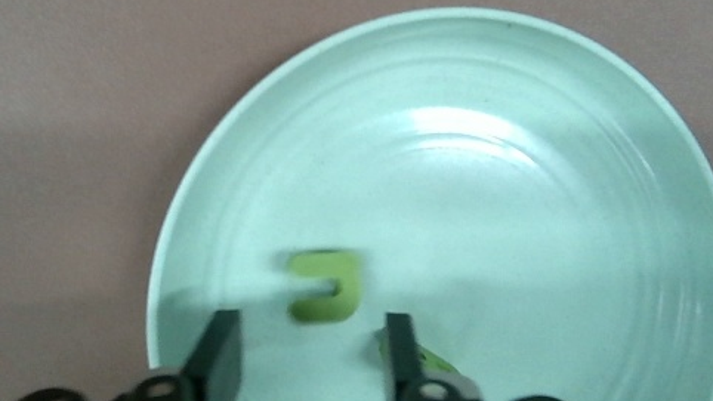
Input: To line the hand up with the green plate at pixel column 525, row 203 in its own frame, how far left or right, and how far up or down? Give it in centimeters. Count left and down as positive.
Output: -7.5, -3.7
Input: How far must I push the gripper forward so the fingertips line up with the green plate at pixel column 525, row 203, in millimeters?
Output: 48
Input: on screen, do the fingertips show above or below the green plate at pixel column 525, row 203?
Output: below
